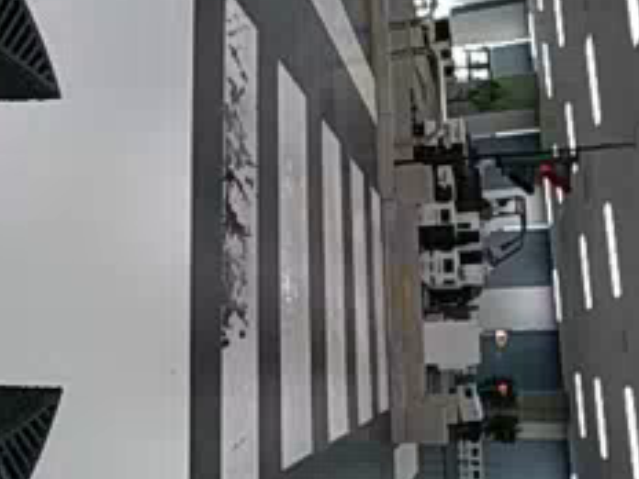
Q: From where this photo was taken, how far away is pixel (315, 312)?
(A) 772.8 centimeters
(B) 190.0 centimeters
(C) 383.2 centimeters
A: C
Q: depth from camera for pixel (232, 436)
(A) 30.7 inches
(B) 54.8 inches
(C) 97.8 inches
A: C
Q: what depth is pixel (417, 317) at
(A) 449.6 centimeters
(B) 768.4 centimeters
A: B
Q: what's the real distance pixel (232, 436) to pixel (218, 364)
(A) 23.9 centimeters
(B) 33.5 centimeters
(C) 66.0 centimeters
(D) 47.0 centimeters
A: B
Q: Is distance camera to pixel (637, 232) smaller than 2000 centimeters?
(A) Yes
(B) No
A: A
